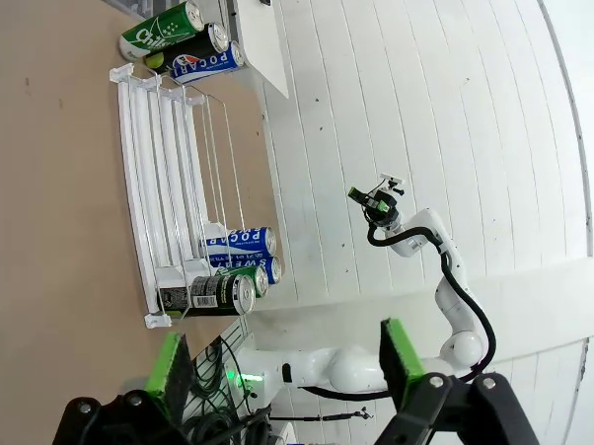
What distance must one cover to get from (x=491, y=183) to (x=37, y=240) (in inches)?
82.31

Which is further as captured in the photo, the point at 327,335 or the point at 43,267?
the point at 327,335

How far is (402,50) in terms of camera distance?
73.15 inches

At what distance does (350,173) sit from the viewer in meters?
2.01

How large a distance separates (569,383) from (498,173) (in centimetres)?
161.8

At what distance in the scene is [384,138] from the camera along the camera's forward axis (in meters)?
1.95

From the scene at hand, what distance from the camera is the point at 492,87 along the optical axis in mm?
1776

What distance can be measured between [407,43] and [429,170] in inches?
29.74

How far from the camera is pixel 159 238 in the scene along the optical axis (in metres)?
0.51

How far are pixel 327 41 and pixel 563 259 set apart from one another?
1.96 metres

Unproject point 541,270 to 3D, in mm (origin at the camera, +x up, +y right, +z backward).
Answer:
(-292, 1478, -1805)

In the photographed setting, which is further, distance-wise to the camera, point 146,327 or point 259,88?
point 259,88

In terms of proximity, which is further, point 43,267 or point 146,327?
point 146,327

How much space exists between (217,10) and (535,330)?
9.461 ft

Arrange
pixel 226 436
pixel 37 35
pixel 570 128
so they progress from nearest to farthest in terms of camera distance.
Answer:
1. pixel 37 35
2. pixel 226 436
3. pixel 570 128

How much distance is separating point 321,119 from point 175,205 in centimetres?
158.0

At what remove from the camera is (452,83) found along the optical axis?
1824mm

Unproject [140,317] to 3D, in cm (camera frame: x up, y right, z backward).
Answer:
(-13.3, -21.9, -45.8)

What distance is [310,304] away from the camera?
2138 millimetres

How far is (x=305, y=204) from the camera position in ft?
6.86

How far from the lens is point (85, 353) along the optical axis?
0.35 metres

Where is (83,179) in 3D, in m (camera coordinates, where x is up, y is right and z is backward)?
(0.053, -0.261, -0.382)

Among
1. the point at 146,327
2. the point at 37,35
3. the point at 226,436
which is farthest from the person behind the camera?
the point at 226,436
